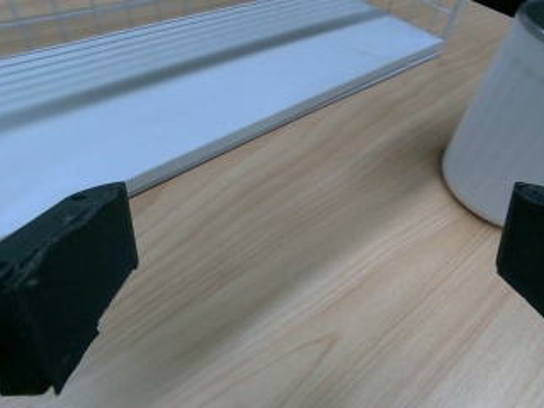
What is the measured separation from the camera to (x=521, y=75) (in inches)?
6.53

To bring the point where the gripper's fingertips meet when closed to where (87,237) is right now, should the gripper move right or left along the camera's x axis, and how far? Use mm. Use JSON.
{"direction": "left", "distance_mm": 51}

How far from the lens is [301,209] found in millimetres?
215

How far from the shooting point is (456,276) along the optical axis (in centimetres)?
19.3

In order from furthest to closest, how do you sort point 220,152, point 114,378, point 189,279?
point 220,152 > point 189,279 > point 114,378

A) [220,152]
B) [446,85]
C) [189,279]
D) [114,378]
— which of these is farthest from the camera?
[446,85]

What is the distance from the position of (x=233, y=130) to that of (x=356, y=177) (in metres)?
0.084

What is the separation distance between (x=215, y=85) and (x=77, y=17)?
0.182 meters

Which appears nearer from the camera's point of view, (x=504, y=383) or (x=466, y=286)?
(x=504, y=383)

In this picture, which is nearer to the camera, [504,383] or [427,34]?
[504,383]

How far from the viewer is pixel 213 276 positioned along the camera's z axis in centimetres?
18.2

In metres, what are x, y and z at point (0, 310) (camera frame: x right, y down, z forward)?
(-0.041, 0.016, 0.057)

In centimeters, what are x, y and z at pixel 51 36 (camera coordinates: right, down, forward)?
(-18.4, -14.0, 31.6)

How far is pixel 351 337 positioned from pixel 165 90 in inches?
7.61

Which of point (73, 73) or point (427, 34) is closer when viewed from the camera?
point (73, 73)

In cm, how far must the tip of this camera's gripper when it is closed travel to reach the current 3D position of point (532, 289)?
5.6

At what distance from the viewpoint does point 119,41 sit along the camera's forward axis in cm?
28.8

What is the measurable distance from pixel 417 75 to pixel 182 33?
21.2cm

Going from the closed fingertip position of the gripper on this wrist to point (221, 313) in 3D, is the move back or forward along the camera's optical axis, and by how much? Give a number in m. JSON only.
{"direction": "forward", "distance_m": 0.059}

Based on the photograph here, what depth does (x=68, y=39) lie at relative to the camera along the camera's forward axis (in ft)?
1.037

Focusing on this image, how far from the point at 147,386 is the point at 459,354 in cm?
13.7

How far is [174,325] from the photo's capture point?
16.4 centimetres

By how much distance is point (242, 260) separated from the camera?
0.620ft

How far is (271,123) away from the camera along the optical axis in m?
0.250

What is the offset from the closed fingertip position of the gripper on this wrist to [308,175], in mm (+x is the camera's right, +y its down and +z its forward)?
(8, -20, 123)

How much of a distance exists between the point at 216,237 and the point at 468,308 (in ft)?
0.440

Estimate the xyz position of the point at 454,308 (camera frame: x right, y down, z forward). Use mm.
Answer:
(92, 53, 181)
